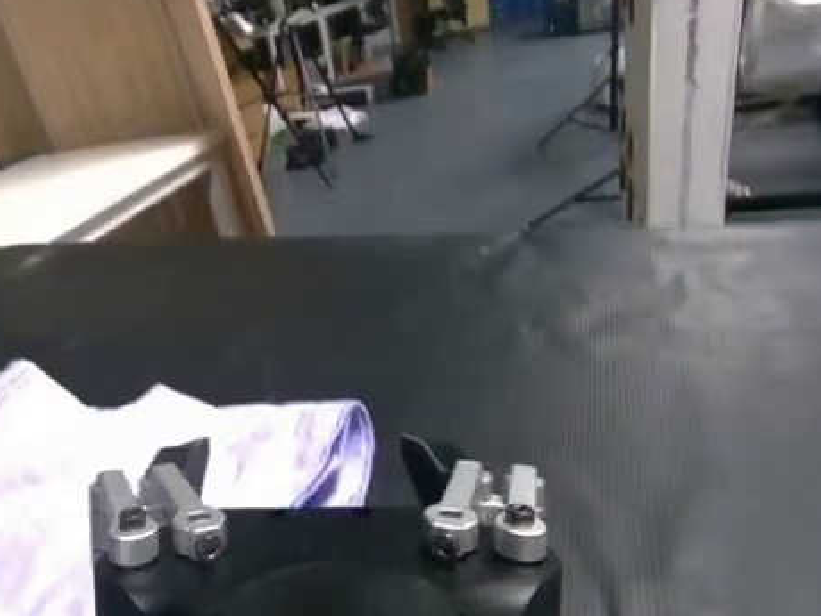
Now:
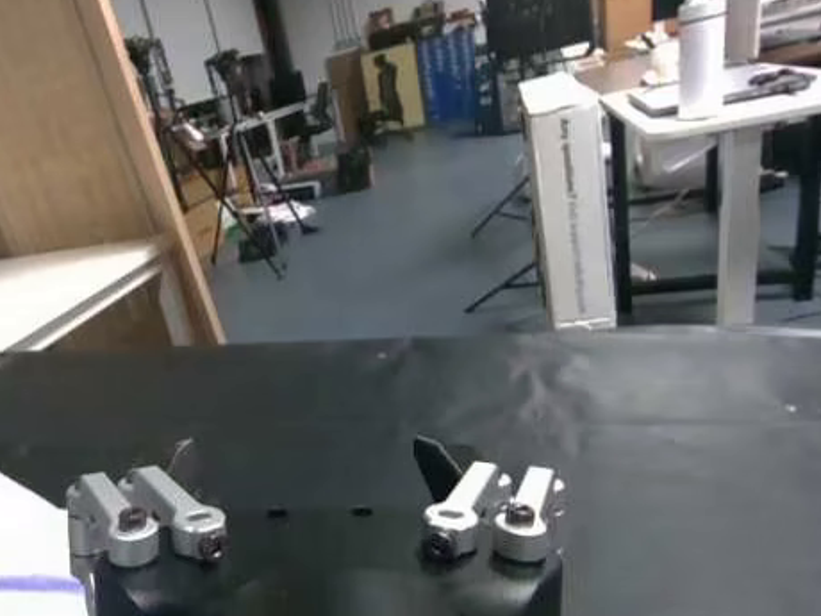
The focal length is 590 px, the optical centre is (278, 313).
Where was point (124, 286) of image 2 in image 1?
[172, 181]
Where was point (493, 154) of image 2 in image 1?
[566, 56]
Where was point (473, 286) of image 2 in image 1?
[539, 199]
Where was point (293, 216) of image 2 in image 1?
[344, 122]
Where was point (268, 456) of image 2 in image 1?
[353, 359]
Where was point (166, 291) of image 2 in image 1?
[216, 190]
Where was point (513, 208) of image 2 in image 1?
[587, 115]
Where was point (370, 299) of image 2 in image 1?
[425, 210]
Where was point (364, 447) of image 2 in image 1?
[472, 352]
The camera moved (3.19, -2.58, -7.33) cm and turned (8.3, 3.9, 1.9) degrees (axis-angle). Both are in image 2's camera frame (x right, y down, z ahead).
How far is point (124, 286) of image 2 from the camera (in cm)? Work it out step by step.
Same point in image 1: (172, 181)
Lens distortion: small
With the camera's turn undone = (172, 181) rotated by (-8.3, -3.9, -1.9) degrees = (130, 271)
Disparity in y = 271 - 286 = -15 px
Pixels from centre = 271 - 313 = -42 px
Depth = (focal length × move down - pixels from centre × move ahead) / disparity = (590 × (-2.58) - (-42) × (-7.33)) / (-15) = (-1522.2 - 307.86) / (-15) = -1830.06 / (-15) = 122.0 cm
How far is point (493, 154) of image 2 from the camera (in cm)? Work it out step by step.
Same point in image 1: (566, 56)
Lens distortion: small
With the camera's turn undone = (566, 56) rotated by (-8.3, -3.9, -1.9) degrees = (498, 150)
Disparity in x = 498 - 493 = 5 px, too small to triangulate
Depth ≈ 497.7 cm
